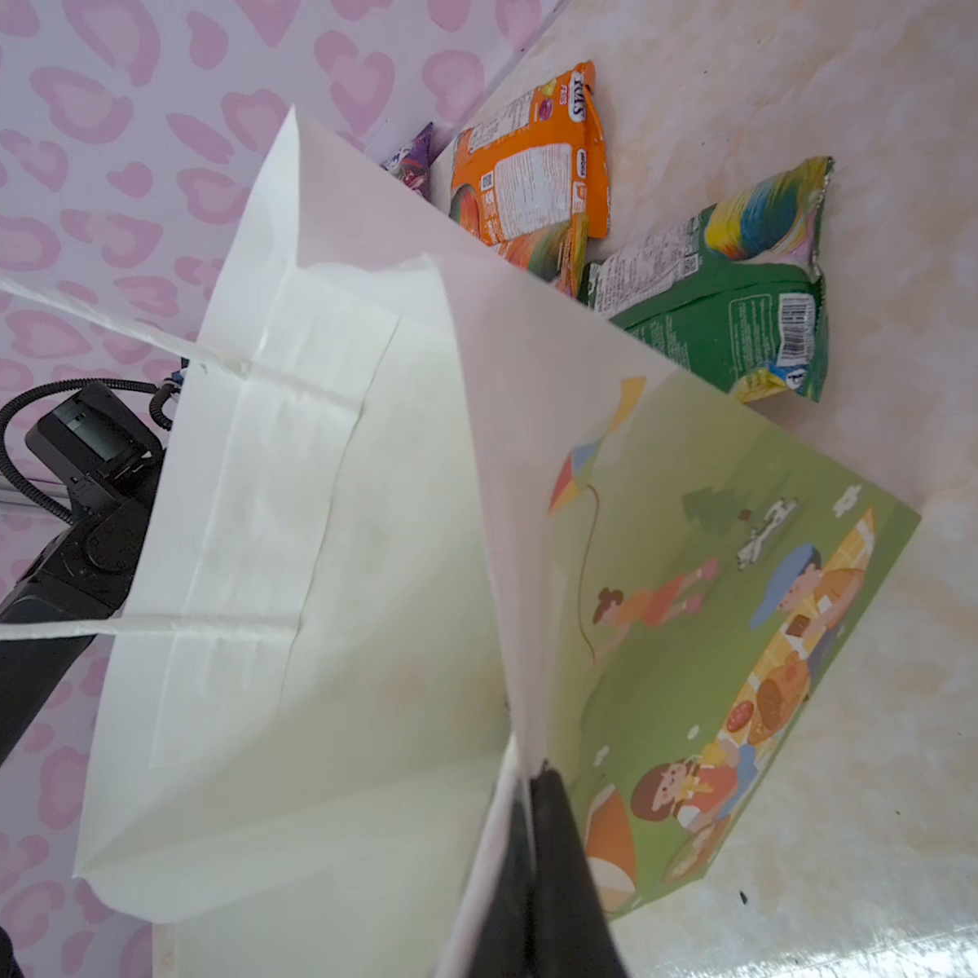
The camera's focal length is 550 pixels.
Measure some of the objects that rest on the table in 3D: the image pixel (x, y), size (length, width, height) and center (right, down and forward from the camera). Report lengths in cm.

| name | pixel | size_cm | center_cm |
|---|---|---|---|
| green snack bag | [731, 292] | [13.8, 12.3, 4.3] | [12.3, -10.3, 32.1] |

